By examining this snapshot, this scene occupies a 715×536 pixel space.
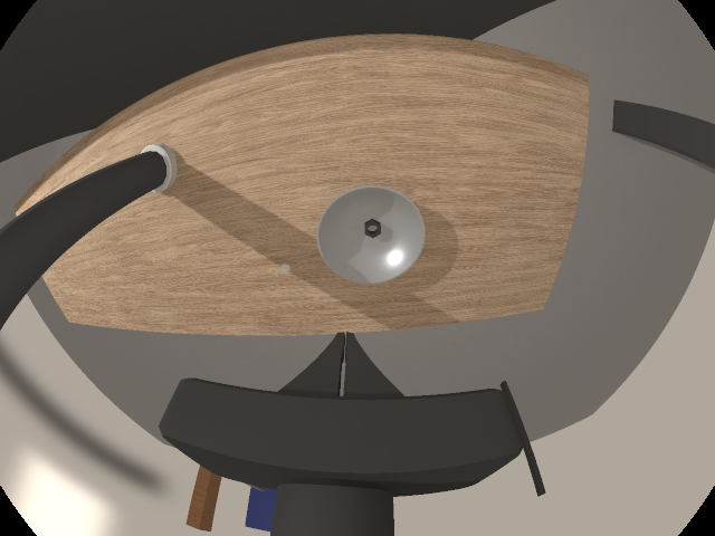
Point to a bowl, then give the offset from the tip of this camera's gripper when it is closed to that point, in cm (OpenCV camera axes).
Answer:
(363, 249), offset (1.7, -6.9, 31.1)

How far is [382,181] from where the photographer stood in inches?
15.28

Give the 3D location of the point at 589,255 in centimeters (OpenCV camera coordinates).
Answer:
(143.5, -8.0, 115.9)

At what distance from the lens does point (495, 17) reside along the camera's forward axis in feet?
1.319

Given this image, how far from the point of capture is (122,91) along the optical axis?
1.619 ft

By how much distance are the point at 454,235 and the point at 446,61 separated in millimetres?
293

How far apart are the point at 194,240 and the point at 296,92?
1.079ft

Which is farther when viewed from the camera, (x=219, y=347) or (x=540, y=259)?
(x=219, y=347)

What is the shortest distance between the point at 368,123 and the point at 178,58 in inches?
28.93

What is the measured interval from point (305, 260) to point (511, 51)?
0.514 metres

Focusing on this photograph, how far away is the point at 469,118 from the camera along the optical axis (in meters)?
0.329

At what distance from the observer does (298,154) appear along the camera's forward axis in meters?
0.363

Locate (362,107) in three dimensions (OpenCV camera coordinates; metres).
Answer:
(0.007, -0.231, 0.326)

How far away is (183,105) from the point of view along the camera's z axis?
0.986ft

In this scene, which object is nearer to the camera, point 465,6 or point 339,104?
point 339,104

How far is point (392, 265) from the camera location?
0.440 meters

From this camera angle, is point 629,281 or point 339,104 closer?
point 339,104

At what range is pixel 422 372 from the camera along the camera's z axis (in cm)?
165.5
